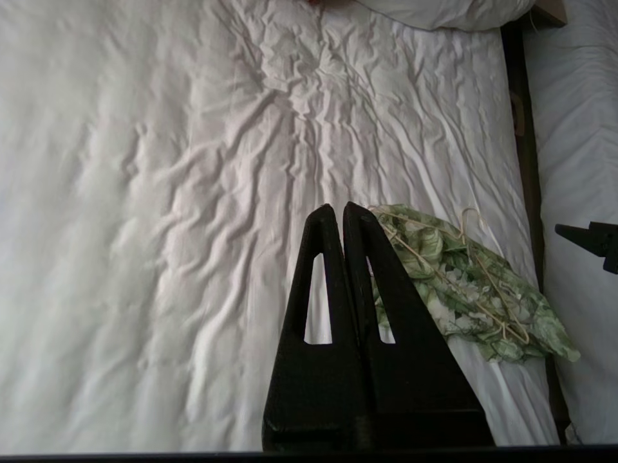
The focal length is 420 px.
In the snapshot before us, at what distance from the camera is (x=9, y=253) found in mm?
475

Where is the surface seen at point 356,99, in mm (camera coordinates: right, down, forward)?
(97, -269, 845)

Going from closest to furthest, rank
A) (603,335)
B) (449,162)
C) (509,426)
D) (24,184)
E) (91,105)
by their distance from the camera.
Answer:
(24,184) < (91,105) < (509,426) < (449,162) < (603,335)

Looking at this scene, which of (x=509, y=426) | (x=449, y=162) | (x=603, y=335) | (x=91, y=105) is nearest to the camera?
(x=91, y=105)

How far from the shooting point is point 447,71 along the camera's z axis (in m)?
1.013

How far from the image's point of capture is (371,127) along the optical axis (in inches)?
32.95

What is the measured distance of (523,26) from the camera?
176.0 cm

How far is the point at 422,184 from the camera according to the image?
849 millimetres

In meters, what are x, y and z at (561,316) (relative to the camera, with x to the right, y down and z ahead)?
(0.839, 0.284, 1.374)

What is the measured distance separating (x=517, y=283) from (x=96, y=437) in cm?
78.7

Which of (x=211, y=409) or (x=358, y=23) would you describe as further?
(x=358, y=23)

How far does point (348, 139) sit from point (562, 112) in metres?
1.128

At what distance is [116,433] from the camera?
1.537 feet

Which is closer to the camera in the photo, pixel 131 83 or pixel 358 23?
pixel 131 83

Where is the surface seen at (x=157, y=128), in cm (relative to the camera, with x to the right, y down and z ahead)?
(-23.0, -15.6, 62.1)

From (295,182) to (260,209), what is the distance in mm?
88

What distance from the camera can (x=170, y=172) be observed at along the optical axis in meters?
0.608

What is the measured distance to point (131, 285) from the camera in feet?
1.746

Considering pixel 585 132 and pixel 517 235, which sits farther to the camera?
pixel 585 132

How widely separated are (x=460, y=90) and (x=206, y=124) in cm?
66.1

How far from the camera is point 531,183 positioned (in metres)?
1.601

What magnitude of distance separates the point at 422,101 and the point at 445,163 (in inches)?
6.11

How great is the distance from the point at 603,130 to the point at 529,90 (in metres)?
0.418
